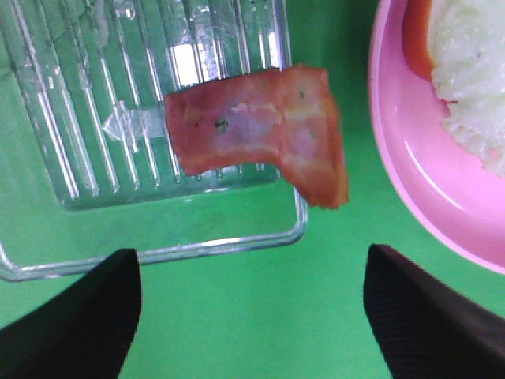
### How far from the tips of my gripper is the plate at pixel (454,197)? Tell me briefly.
Around 0.129 m to the plate at pixel (454,197).

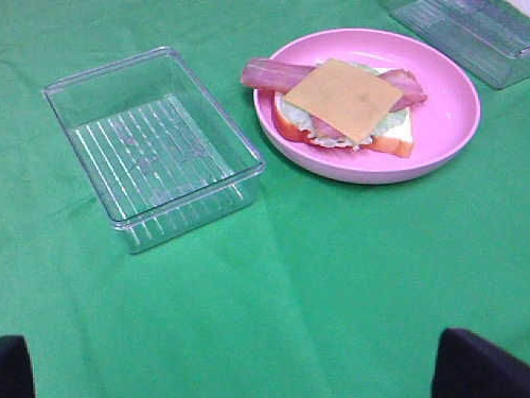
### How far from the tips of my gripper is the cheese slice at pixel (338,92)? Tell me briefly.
Around 0.417 m to the cheese slice at pixel (338,92).

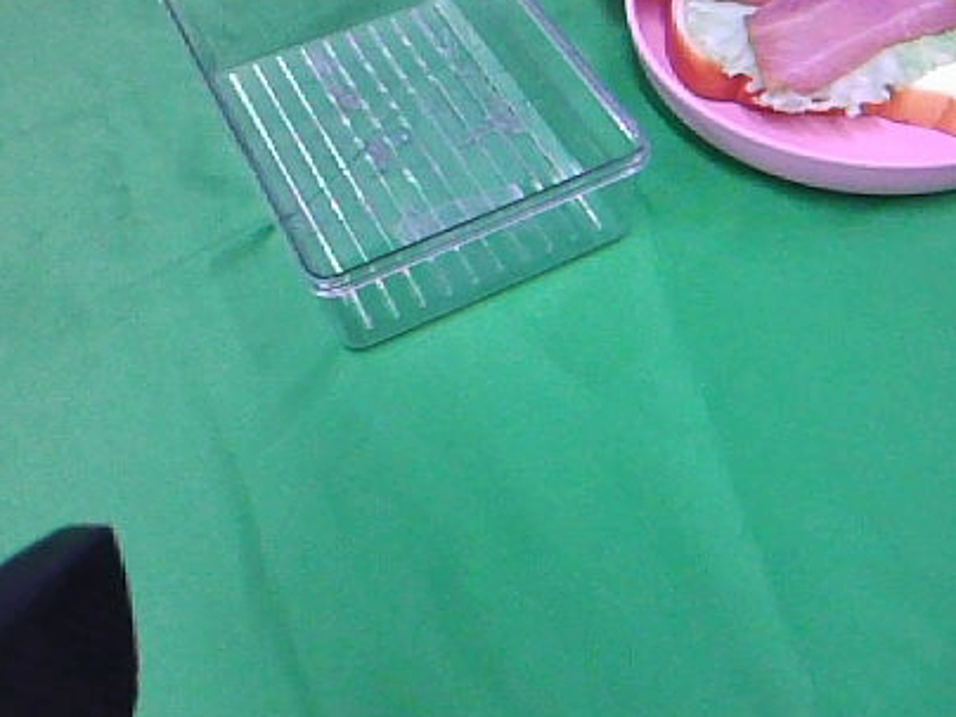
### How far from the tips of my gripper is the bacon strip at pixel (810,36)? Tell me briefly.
Around 0.392 m to the bacon strip at pixel (810,36).

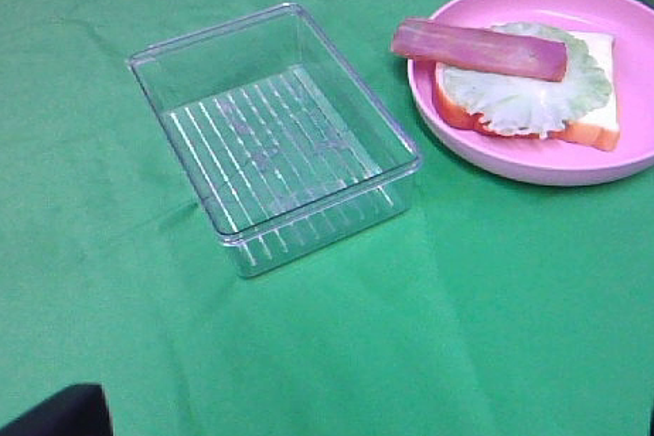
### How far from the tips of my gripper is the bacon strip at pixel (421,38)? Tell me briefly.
Around 0.435 m to the bacon strip at pixel (421,38).

